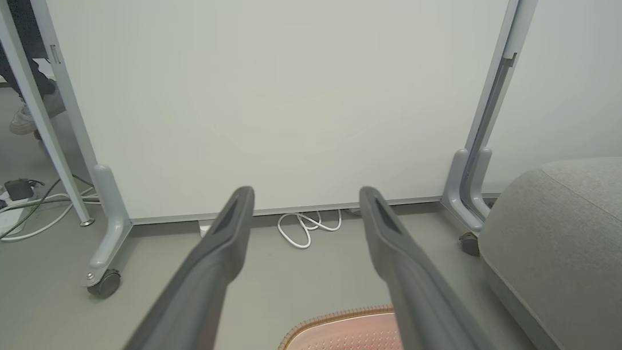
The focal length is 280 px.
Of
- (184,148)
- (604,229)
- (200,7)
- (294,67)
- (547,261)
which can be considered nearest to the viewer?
(604,229)

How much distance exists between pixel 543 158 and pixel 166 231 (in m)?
1.176

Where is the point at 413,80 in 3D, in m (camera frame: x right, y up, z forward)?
(0.248, 0.229, 0.673)

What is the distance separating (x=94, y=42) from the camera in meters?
0.538

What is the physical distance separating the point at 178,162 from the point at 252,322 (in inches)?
16.10

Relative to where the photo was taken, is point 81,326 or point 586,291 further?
point 81,326

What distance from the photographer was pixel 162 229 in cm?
82.9

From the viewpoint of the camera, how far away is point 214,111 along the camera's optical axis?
641 mm

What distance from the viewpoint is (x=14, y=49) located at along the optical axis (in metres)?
0.621

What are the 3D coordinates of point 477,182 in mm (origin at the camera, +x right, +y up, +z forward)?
(520, -24, 858)

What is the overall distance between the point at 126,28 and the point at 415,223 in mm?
887

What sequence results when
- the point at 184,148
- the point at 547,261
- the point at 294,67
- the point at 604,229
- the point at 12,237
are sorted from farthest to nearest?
the point at 12,237, the point at 184,148, the point at 294,67, the point at 547,261, the point at 604,229

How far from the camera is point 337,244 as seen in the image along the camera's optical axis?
79.1 centimetres

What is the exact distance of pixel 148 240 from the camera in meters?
0.786

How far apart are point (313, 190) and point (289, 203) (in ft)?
0.259

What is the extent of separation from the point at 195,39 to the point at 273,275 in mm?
558

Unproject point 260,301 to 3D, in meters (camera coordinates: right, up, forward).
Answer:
(-0.113, -0.285, 0.631)

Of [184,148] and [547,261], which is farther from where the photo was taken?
[184,148]

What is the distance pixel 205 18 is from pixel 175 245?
1.886ft

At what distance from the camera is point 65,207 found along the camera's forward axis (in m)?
0.910

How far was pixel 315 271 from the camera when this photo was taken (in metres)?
0.710

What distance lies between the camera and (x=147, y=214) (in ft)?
2.453

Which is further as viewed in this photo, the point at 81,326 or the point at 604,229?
the point at 81,326
